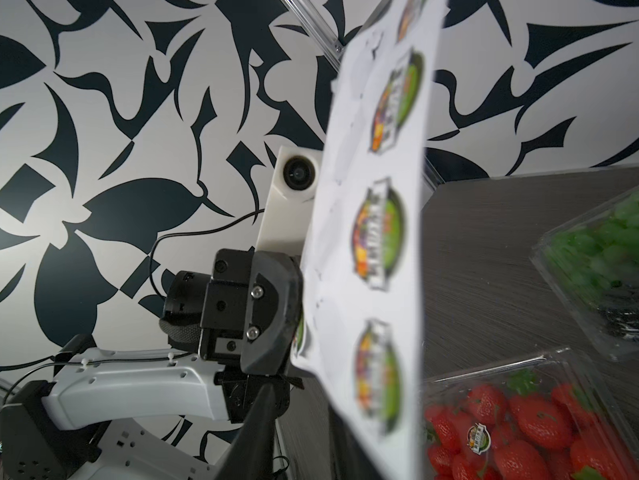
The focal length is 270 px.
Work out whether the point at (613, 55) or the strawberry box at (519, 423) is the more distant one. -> point at (613, 55)
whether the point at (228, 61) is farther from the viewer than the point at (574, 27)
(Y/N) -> Y.
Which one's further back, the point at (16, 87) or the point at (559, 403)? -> point at (16, 87)
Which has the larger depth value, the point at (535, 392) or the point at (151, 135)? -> point at (151, 135)
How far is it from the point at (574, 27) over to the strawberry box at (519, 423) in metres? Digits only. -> 0.459
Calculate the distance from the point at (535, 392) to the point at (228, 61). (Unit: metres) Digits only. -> 0.743
